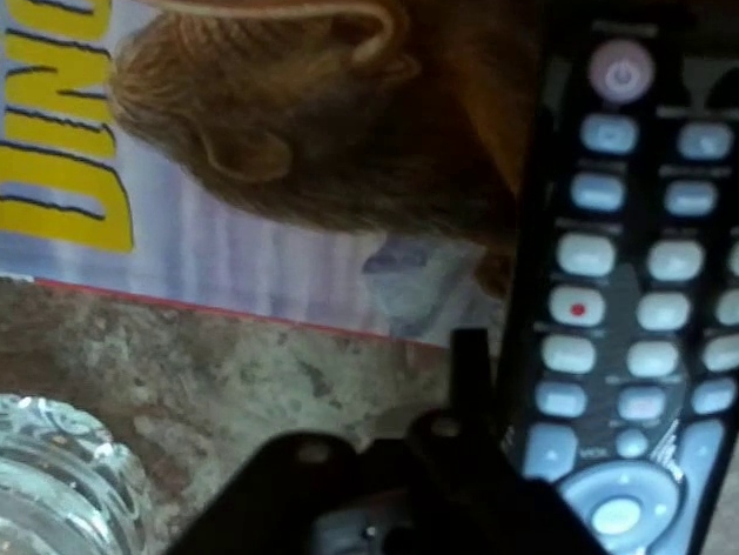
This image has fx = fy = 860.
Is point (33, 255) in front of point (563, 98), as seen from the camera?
No.
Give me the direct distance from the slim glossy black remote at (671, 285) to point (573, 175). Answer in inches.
I'd say 1.0 in.
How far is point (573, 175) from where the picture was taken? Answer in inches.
It's about 5.1 in away.
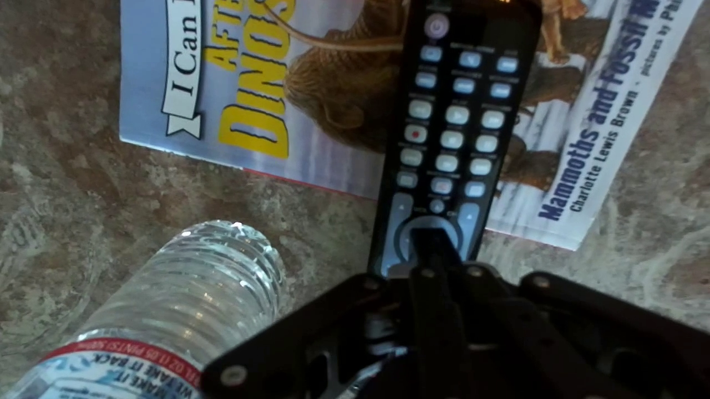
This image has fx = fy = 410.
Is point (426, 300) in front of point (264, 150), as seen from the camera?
Yes.
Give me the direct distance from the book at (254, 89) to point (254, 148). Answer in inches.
I'd say 1.1 in.
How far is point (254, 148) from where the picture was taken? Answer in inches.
It's about 7.7 in away.
